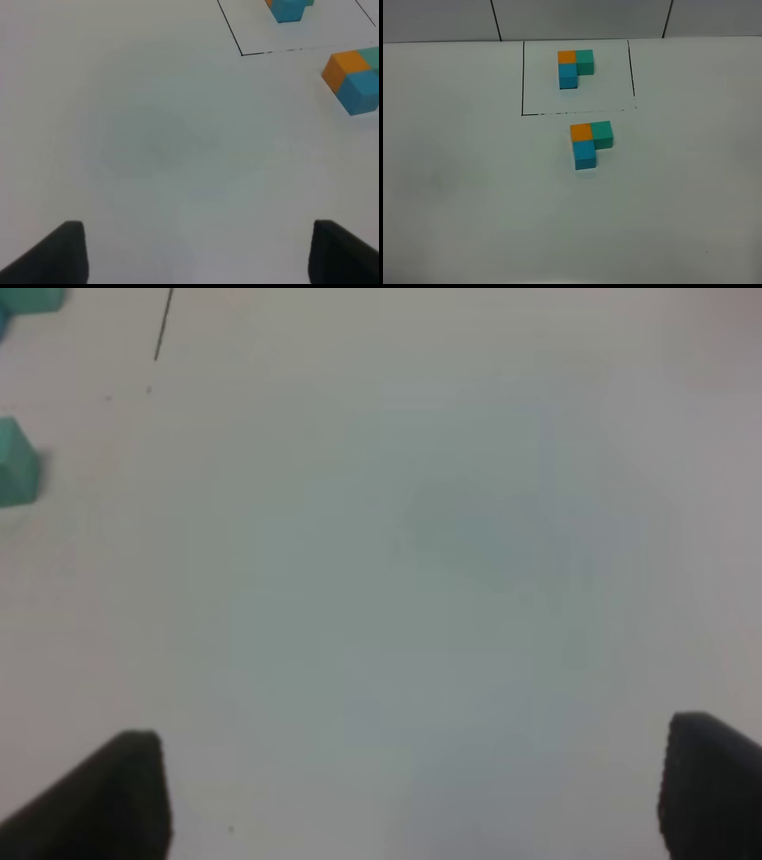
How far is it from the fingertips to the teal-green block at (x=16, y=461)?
The teal-green block at (x=16, y=461) sits 42.5 cm from the gripper's fingertips.
